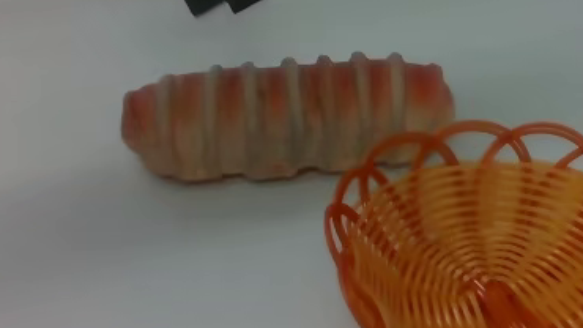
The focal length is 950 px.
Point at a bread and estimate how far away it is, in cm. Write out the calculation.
Pixel: (287, 117)
Endpoints: (122, 137), (452, 101)
Apparent size = sqrt((452 - 122)^2 + (137 - 101)^2) = 332 px
Real size: about 14.4 cm
Depth = focal length * real size / apparent size = 950 * 14.4 / 332 = 41.2 cm
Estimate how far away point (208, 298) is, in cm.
34.4
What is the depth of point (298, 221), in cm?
38.7
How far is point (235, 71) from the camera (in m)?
0.42
